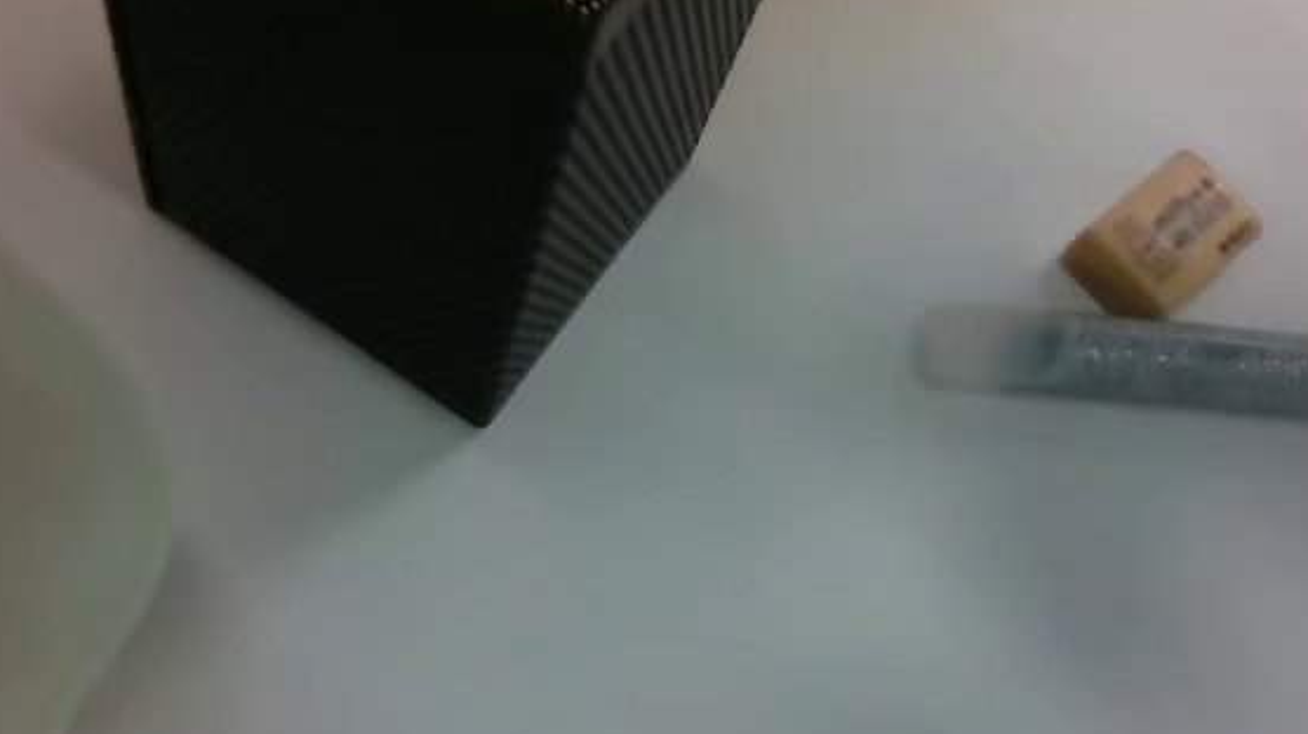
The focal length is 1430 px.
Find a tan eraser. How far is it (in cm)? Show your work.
Position in the image: (1163, 231)
Edges: (1121, 199), (1204, 286)
Size in the image = √((1204 - 1121)² + (286 - 199)²) = 120 px
Physical size ≈ 2.3 cm
Depth = focal length · physical size / size in the image = 1430 · 2.3 / 120 = 27.4 cm
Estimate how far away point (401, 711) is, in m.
0.230
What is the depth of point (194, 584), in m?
0.231
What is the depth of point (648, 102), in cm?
20.1
